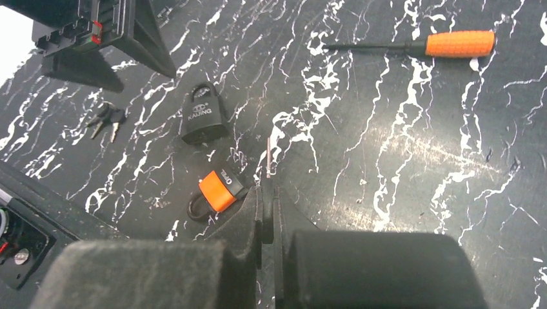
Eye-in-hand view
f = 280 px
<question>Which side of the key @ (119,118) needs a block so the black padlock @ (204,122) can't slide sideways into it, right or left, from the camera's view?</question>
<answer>Right</answer>
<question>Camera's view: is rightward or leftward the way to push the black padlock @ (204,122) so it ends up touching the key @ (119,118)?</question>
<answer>Leftward</answer>
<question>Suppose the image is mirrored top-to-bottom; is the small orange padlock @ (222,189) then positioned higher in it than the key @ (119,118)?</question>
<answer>Yes</answer>
